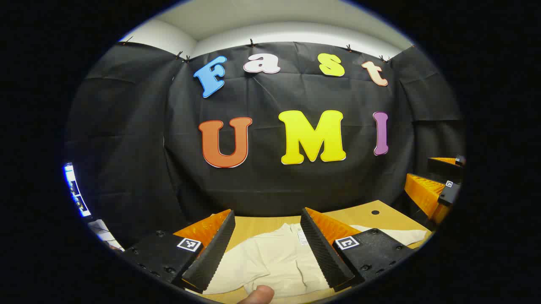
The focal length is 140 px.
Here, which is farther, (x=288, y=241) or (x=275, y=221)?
(x=275, y=221)

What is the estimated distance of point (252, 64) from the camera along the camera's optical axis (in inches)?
25.19

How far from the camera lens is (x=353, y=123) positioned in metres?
0.620

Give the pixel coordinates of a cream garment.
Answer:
[270,261]

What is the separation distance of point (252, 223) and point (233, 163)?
1.206ft

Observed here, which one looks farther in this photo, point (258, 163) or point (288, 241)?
point (258, 163)

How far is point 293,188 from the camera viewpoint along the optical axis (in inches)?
25.80

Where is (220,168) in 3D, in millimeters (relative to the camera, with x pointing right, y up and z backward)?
(-255, -78, -666)

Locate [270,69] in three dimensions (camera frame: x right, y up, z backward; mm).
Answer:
(7, 574, -639)

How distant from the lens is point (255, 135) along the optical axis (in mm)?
656

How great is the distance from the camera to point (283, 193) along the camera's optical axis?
658 millimetres

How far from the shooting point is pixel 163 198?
0.586 metres

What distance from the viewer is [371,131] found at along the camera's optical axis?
616 mm

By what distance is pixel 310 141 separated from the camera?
62.9 centimetres

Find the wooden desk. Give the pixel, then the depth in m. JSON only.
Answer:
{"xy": [372, 217], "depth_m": 0.477}

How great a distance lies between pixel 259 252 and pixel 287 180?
1.335 ft

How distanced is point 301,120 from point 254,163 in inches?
13.08

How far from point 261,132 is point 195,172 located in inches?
17.20
